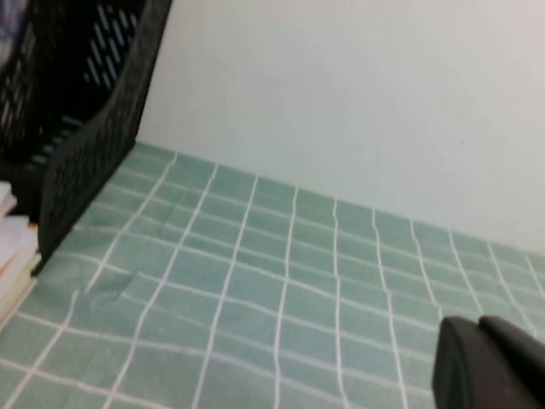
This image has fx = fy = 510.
I need to know: is the spot at pixel (295, 213) nearer the camera than the spot at pixel (75, 220) is?
Answer: no
State how much farther from the camera the spot at pixel (497, 312) is than the spot at pixel (444, 328). Answer in mm. A rough figure will do. Digits only.
Answer: 372
What's the distance to the spot at pixel (473, 360) from the camera position, in mm? A rough figure will do. Digits only.
Answer: 92
Need depth of the spot at pixel (203, 313) from the camera. Answer in mm. A rough figure will do. Digits only.
Answer: 373
Find the depth of the spot at pixel (298, 72). Answer in mm. A rough figure will do. Digits only.
Answer: 512
How far apart, point to point, are the spot at pixel (295, 213) and the spot at pixel (497, 312), in mm? A rough figure will do. Digits only.
Answer: 211
